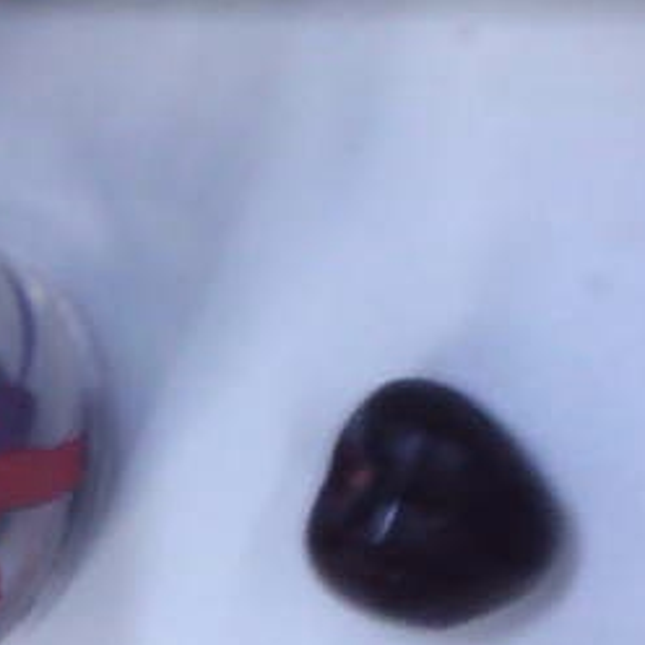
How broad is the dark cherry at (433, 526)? 1.1 inches.
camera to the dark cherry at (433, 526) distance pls 5.5 inches.
